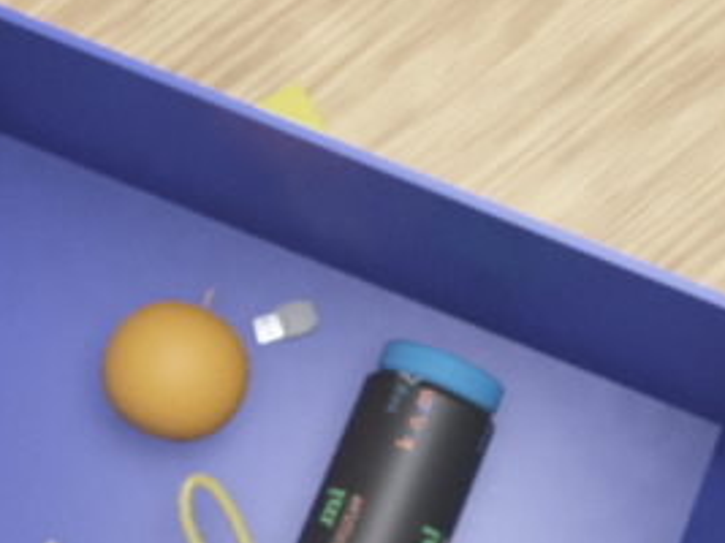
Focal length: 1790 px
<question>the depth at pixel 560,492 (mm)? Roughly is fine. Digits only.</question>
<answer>869</answer>
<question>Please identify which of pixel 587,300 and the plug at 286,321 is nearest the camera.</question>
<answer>pixel 587,300</answer>
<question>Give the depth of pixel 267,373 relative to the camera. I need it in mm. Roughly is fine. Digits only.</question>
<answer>883</answer>
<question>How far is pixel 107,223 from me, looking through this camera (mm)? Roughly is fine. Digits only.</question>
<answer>900</answer>
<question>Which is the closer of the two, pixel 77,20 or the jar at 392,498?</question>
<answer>jar at 392,498</answer>
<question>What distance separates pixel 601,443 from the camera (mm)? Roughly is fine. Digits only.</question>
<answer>874</answer>
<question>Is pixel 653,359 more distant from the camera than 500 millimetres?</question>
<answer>Yes</answer>
